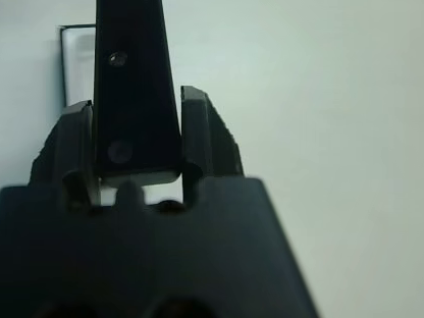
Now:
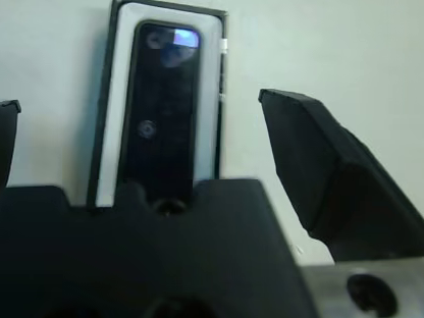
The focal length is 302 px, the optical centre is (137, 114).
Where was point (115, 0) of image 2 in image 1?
[59, 28]
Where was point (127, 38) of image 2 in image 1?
[73, 52]
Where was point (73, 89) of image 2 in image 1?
[44, 91]
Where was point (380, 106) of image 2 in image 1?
[249, 62]
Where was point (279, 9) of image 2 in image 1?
[169, 19]
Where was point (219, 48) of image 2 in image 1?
hidden
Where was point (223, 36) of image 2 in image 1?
hidden
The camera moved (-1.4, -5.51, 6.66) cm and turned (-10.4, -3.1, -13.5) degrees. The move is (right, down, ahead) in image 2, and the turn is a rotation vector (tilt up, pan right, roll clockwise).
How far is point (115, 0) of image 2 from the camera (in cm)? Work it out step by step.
Match in image 1: (59, 28)
Lens distortion: small
With the camera's turn undone = (59, 28) rotated by (10.4, 3.1, 13.5) degrees = (101, -49)
Shift in y = -49 - 0 = -49 px
Pixels from centre = -49 - 114 = -163 px
Depth = (focal length * move down - pixels from centre * move ahead) / shift = (302 * (-5.51) - (-163) * 6.66) / (-49) = (-1664.02 - (-1085.58)) / (-49) = -578.44 / (-49) = 11.8 cm
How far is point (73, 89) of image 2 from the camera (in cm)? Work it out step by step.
Match in image 1: (44, 91)
Lens distortion: small
With the camera's turn undone = (44, 91) rotated by (10.4, 3.1, 13.5) degrees = (73, 16)
Shift in y = 16 - 89 = -73 px
Pixels from centre = 16 - 114 = -98 px
Depth = (focal length * move down - pixels from centre * move ahead) / shift = (302 * (-5.51) - (-98) * 6.66) / (-73) = (-1664.02 - (-652.68)) / (-73) = -1011.34 / (-73) = 13.9 cm
